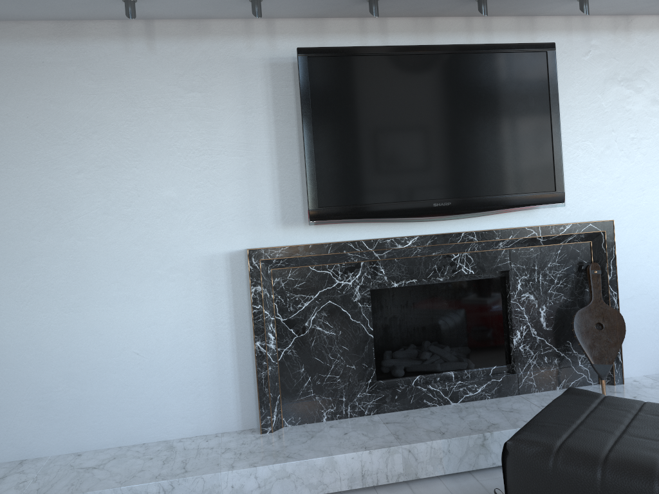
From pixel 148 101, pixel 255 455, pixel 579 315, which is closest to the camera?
pixel 255 455

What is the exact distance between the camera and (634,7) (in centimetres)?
262

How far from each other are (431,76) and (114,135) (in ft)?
4.40

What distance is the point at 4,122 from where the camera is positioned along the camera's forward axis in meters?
2.24

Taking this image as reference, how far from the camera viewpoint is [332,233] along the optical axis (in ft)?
8.14

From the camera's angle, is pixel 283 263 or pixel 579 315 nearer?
pixel 283 263

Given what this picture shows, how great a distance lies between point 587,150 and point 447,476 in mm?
1608

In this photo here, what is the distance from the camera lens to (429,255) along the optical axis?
2519mm

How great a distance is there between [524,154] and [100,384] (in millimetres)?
2036

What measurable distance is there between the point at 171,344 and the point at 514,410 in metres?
1.47

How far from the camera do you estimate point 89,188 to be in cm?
230

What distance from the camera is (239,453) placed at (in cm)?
218

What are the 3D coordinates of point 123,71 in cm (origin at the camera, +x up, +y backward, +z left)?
(62, -232, 84)

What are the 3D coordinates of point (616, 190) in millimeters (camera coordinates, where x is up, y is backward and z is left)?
(163, -2726, -1374)

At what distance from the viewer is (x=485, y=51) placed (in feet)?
8.10

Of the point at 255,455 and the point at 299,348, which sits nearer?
the point at 255,455

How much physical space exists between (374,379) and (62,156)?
1594 mm

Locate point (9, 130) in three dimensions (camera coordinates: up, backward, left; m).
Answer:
(0.37, -2.25, 1.26)

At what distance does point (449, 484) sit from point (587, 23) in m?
2.15

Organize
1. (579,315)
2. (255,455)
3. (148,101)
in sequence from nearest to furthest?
(255,455)
(148,101)
(579,315)

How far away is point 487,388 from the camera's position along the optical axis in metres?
2.58

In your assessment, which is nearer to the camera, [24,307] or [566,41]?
[24,307]

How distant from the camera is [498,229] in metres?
2.53
